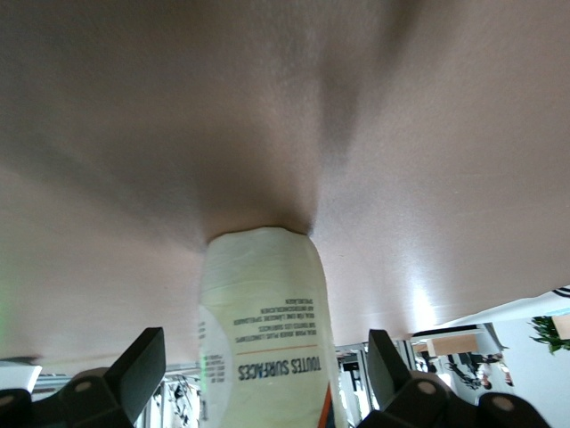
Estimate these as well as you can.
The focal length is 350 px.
Which is closest to the camera between the spot at pixel [120, 185] and the spot at pixel [301, 240]? -> spot at pixel [120, 185]
camera to the spot at pixel [54, 23] distance pls
Report lengths in m. Leave out the unit. -> 0.077
Based on this photo, what's the distance between the spot at pixel [285, 218] and the spot at pixel [27, 403]? Report lengths in m. Leave out the unit. -> 0.128
Which is the closer of the two, the spot at pixel [285, 218] or the spot at pixel [130, 24]? -> spot at pixel [130, 24]
